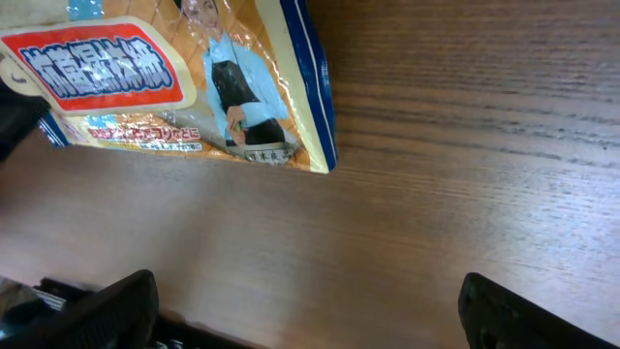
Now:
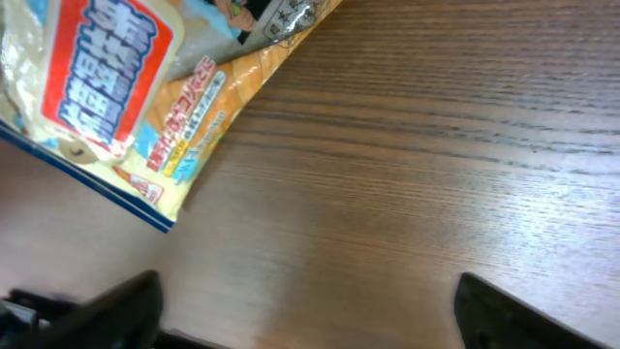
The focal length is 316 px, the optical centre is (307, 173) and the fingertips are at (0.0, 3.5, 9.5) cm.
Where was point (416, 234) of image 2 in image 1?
[460, 234]
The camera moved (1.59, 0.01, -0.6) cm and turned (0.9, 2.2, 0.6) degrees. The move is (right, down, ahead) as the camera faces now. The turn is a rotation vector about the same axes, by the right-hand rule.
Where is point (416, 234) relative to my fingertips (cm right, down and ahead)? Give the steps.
Same point in image 1: (460, 234)
Lens distortion: small
Corrected for the turn = (460, 234) rotated by (-0.9, -2.2, -0.6) degrees = (446, 237)
Shift in x = 446 − 416 = 30 px
Pixels from centre = 446 − 307 = 139 px
Depth = (focal length × move right − pixels from centre × move ahead) ÷ shift = (316 × 1.59 − 139 × (-0.6)) ÷ 30 = (502.44 − (-83.4)) ÷ 30 = 585.84 ÷ 30 = 19.5 cm
Right of the camera = (x − centre x) × depth ÷ focal length = (416 − 307) × 19.5 ÷ 316 = 6.7 cm
Down from the camera = (y − centre y) × depth ÷ focal length = (234 − 173) × 19.5 ÷ 316 = 3.8 cm
From the fingertips = (right, down, depth) − fingertips = (6.7, 3.8, 19.5) − (0.0, 3.5, 9.5) = (6.7, 0.3, 10.0) cm
Would closing now pinch that exact spot? no
